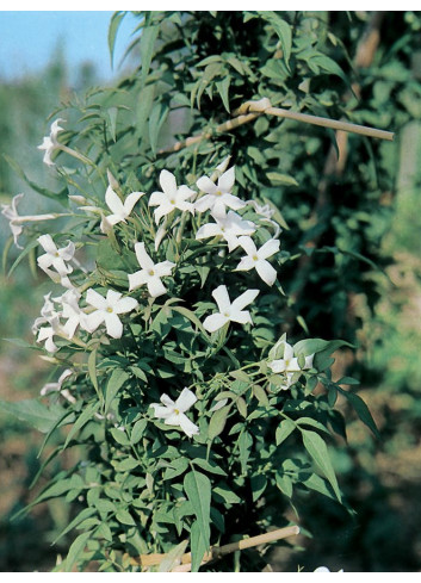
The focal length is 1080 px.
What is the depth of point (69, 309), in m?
0.572
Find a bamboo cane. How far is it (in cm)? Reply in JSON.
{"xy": [218, 550], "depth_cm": 63.6}
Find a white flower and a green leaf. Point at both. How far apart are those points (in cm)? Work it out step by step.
White flower: pixel (227, 229), depth ≈ 58.5 cm
Green leaf: pixel (199, 502), depth ≈ 57.9 cm
Difference in the image plane ≈ 14.8 cm
Depth difference = 58.5 - 57.9 = 0.6 cm
Straight-line distance = √(difference in the image plane² + depth difference²) = √(14.8² + 0.6²) = 14.8 cm
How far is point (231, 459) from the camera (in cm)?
62.5
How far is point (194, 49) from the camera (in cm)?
71.0
